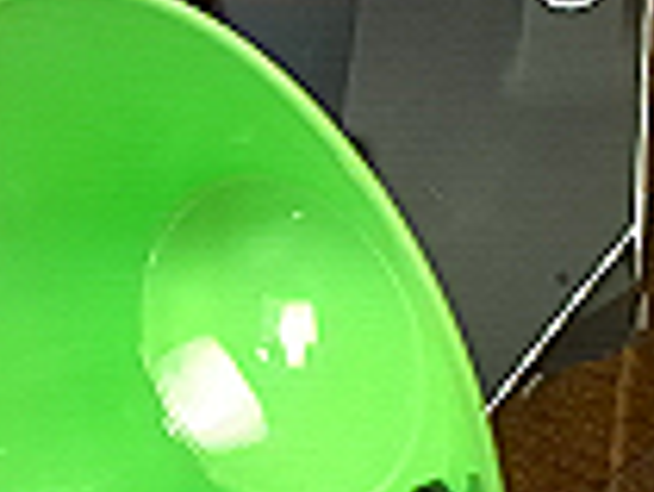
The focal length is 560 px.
Prompt: In terms of depth, which comes first from the camera: pixel (202, 196) or pixel (464, 302)?
1. pixel (464, 302) 2. pixel (202, 196)
Response: 2

Prompt: the depth at pixel (476, 59)?
1. 16 inches 2. 10 inches
Response: 1

Prompt: nearer the camera? pixel (601, 121) or pixel (15, 277)
1. pixel (601, 121) 2. pixel (15, 277)
Response: 2

Prompt: the depth at the lime-green bowl near (165, 283)?
1. 7 inches 2. 48 inches 3. 26 inches 4. 14 inches
Response: 1

Prompt: Which is farther out, pixel (202, 463) or pixel (140, 102)?
1. pixel (140, 102) 2. pixel (202, 463)
Response: 2

Prompt: Work out how far pixel (476, 59) is from pixel (202, 463).
1. 13 inches 2. 23 inches
Response: 1

